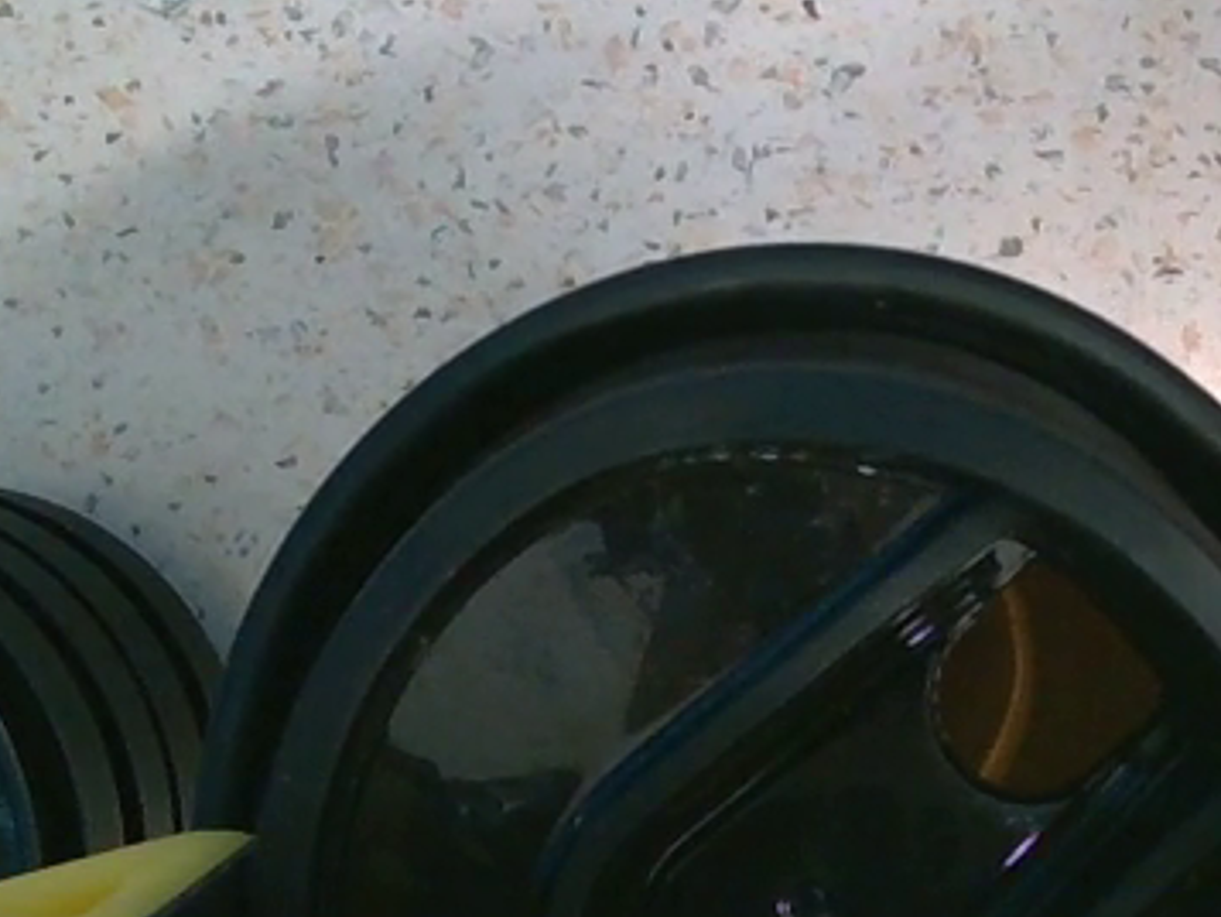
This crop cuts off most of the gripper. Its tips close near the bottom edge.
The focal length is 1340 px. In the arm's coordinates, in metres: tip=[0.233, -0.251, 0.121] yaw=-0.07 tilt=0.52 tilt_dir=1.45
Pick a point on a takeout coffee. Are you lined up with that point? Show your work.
Takeout coffee: pixel (805, 798)
Where the gripper would land: (821, 908)
Offset right in the picture ~ -0.002 m
Offset up in the picture ~ 0.009 m
Picture right, in the arm's axes = (cos(yaw), sin(yaw)) = (cos(-0.07), sin(-0.07)) = (0.998, -0.070)
Picture up, in the arm's axes = (-sin(yaw), cos(yaw)) = (0.070, 0.998)
Move = offset right * picture right + offset up * picture up = -0.002 * (0.998, -0.070) + 0.009 * (0.070, 0.998) = (-0.001, 0.009) m
Goal = tip + move = (0.233, -0.251) + (-0.001, 0.009) = (0.232, -0.242) m
Length of the move = sqrt((-0.001)**2 + 0.009**2) = 0.009 m
Lined up (within 0.02 m)? 0.009 < 0.02, so yes
